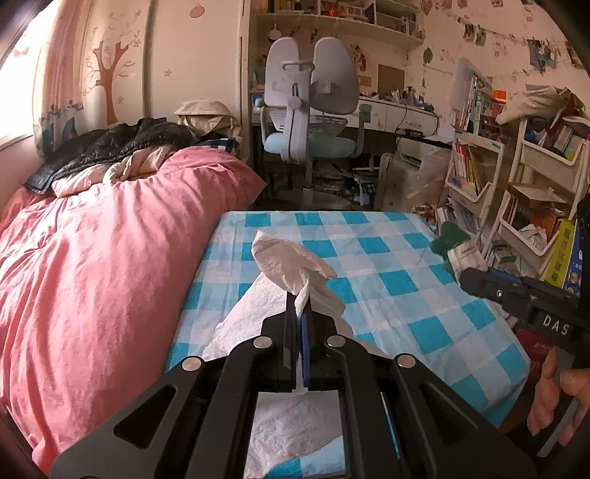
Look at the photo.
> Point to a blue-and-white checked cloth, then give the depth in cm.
(387, 280), 35 centimeters
